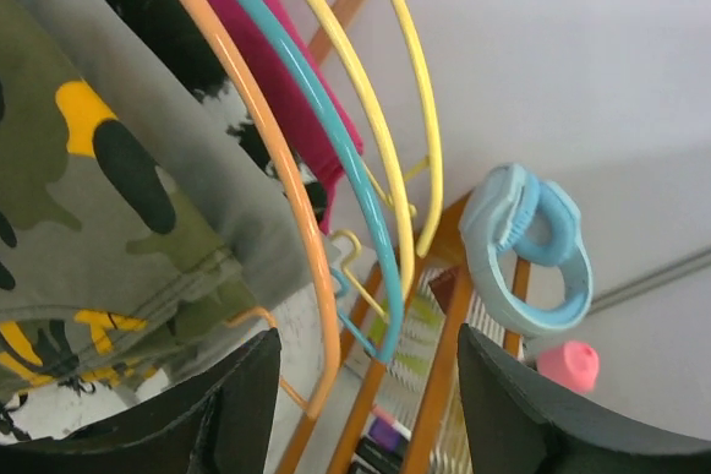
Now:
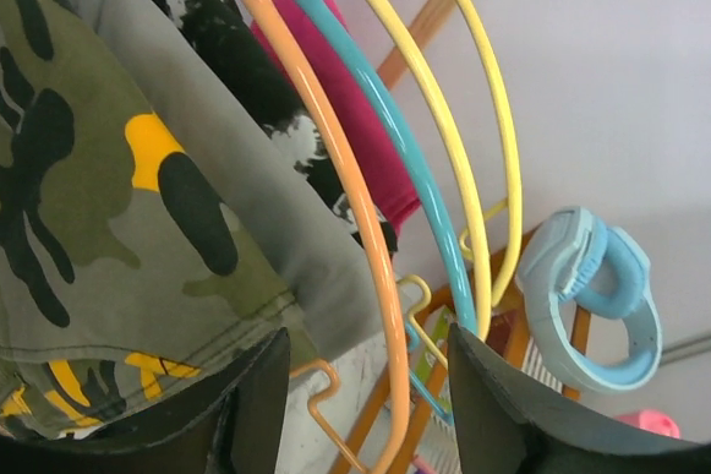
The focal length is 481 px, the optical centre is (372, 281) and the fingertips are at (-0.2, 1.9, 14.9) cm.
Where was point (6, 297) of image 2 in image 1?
out of view
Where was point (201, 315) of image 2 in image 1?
[144, 271]
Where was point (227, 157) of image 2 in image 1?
[158, 121]
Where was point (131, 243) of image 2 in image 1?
[71, 206]
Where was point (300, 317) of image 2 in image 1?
[238, 270]
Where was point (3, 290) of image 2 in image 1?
out of view
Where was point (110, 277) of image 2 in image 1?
[53, 240]
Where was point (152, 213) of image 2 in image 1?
[89, 177]
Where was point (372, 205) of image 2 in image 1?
[294, 164]
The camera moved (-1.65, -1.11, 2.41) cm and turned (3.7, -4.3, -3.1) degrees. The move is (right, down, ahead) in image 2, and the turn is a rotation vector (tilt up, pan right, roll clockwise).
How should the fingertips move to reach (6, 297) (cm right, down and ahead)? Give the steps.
In image 1: out of view, so can't triangulate
Depth by eye ≈ 26.2 cm
Right of the camera ≈ -20.3 cm
Down from the camera ≈ 0.9 cm
From the fingertips = (right, down, depth) − fingertips = (-20.3, 0.9, 26.2) − (-0.2, 1.9, 14.9) = (-20.1, -1.0, 11.3) cm
Between the fingers? no
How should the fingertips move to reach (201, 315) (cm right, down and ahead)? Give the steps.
In image 1: (144, 271)
Lens distortion: small
Without the rotation = (144, 271) rotated by (-3.7, 4.3, 3.1) degrees = (187, 291)
Parallax in y = 291 − 315 = -24 px
Pixels from centre = 291 − 281 = 10 px
Depth = (focal length × move down − pixels from centre × move ahead) ÷ parallax = (481 × (-1.11) − 10 × 2.41) ÷ (-24) = (-533.91 − 24.1) ÷ (-24) = -558.01 ÷ (-24) = 23.3 cm
Right of the camera = (x − centre x) × depth ÷ focal length = (201 − 372) × 23.3 ÷ 481 = -8.3 cm
Down from the camera = (y − centre y) × depth ÷ focal length = (315 − 281) × 23.3 ÷ 481 = 1.6 cm
From the fingertips = (right, down, depth) − fingertips = (-8.3, 1.6, 23.3) − (-0.2, 1.9, 14.9) = (-8.1, -0.3, 8.4) cm
Between the fingers? no
